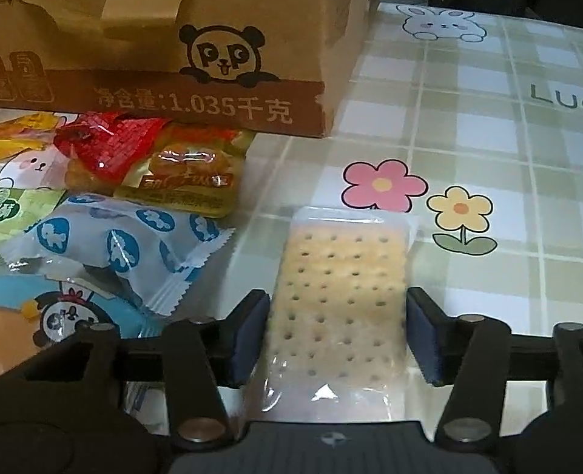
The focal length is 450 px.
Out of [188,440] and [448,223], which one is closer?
[188,440]

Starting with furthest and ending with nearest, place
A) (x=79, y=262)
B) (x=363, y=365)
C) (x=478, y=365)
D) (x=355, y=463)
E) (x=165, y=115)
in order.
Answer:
(x=165, y=115)
(x=79, y=262)
(x=363, y=365)
(x=478, y=365)
(x=355, y=463)

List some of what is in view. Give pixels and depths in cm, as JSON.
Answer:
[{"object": "tablecloth", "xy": [580, 212], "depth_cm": 18.7}, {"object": "cracker pack", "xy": [338, 303], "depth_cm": 13.1}, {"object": "box", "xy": [156, 54], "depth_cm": 22.0}]

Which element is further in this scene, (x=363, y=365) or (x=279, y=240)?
(x=279, y=240)

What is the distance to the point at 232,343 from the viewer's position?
0.101 metres

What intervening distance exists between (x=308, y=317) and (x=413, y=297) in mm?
30

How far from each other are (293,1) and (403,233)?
0.368ft

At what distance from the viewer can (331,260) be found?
5.57 inches

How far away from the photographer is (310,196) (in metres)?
0.213

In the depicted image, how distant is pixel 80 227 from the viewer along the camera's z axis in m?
0.153

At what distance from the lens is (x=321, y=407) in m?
0.113

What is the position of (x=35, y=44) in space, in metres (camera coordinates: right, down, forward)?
(-0.167, -0.116, 0.236)

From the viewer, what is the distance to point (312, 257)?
5.64 inches

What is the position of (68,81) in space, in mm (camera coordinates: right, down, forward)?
(-146, -95, 254)

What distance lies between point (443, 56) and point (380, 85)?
67 mm

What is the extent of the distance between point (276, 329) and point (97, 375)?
0.201ft

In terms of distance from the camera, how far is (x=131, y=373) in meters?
0.088

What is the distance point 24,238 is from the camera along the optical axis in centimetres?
15.6
